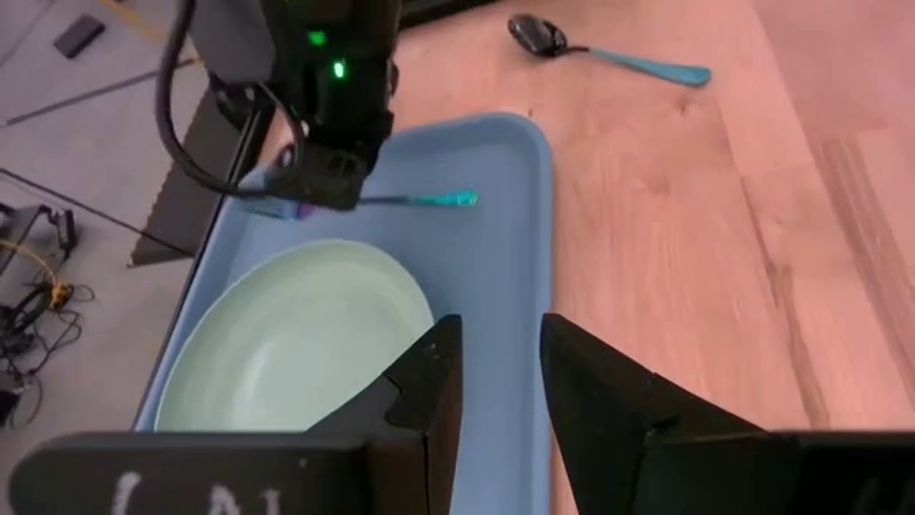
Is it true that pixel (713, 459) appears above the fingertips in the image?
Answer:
No
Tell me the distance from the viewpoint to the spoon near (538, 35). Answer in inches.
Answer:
17.8 inches
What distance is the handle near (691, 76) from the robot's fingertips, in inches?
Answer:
14.6 inches
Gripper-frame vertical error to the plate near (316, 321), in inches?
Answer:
Down 5.2 inches
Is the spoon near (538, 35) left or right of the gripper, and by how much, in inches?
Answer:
Right 2.5 inches
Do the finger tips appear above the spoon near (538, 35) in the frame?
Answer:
No
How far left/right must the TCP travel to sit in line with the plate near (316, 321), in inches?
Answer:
Left 5.5 inches
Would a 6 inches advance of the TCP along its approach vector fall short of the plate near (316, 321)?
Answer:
Yes
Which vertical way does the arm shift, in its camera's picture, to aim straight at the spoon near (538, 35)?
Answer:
Up
